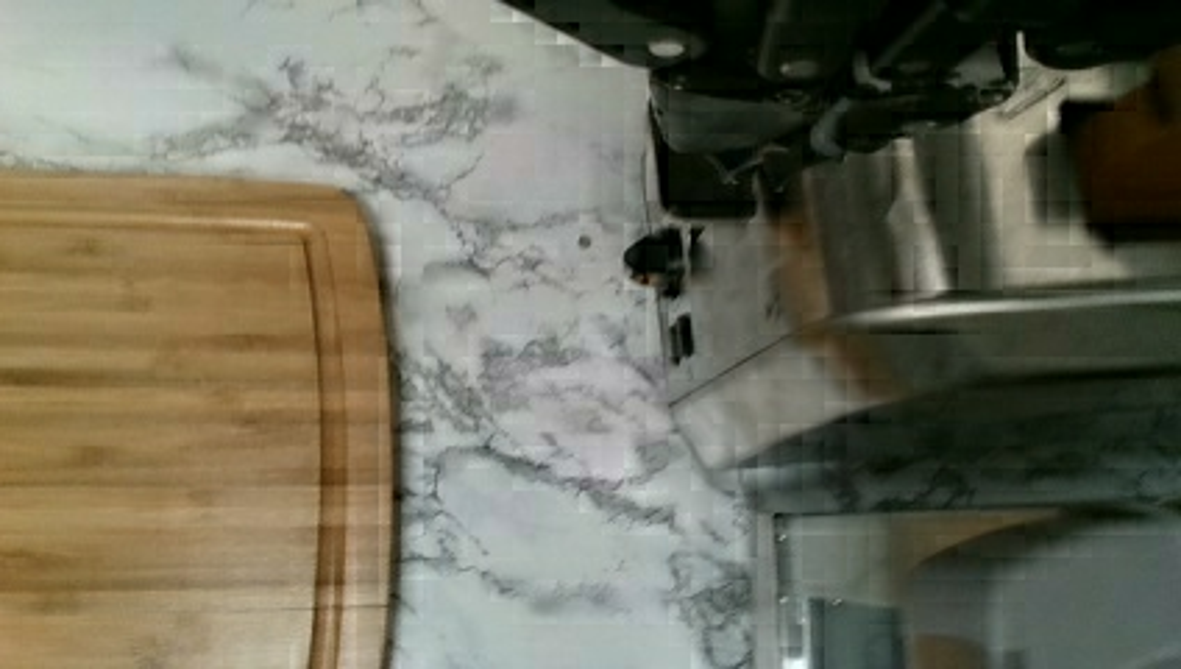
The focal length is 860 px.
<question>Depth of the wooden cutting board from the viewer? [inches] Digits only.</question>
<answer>12.6</answer>
